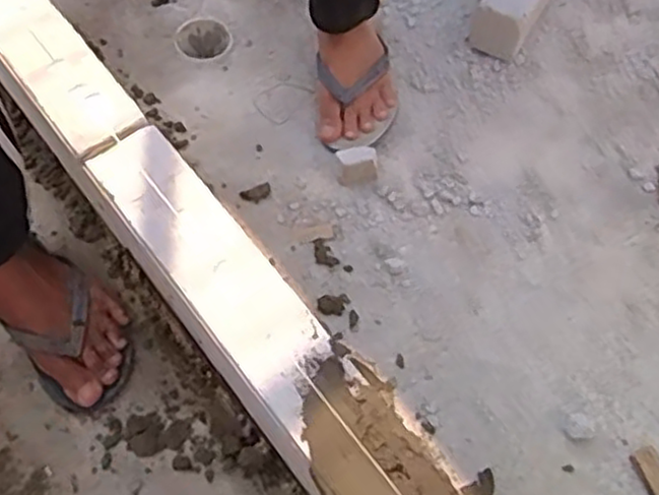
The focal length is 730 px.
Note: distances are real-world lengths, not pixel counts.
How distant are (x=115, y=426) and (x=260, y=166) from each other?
0.358 metres

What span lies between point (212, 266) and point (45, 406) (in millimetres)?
300

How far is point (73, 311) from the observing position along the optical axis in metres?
0.788

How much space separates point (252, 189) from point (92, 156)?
0.267 m

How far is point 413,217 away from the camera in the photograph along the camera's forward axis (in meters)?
0.902

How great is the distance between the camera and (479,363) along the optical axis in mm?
815

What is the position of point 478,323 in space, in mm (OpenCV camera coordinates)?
(171, 87, 839)

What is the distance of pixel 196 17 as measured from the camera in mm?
1060

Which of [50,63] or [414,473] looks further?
[50,63]

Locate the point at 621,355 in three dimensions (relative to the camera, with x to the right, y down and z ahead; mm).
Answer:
(331, 122, 825)

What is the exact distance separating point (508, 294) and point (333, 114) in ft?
1.040

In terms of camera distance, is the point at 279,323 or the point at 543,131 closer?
the point at 279,323

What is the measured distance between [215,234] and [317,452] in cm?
20.8

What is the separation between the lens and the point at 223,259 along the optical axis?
631 mm

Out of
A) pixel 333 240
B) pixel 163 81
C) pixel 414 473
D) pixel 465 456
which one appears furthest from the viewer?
pixel 163 81

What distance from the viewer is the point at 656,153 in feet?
3.116

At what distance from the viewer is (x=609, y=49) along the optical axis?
1.034 metres

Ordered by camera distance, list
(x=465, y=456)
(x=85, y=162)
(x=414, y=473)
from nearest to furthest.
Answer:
(x=414, y=473)
(x=85, y=162)
(x=465, y=456)

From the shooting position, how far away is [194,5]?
3.502ft

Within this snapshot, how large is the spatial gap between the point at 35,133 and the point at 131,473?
439mm

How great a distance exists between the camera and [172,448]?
0.763 m

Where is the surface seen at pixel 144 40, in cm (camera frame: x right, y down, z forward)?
(-25.9, -29.0, 102.6)

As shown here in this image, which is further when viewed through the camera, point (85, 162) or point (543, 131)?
point (543, 131)
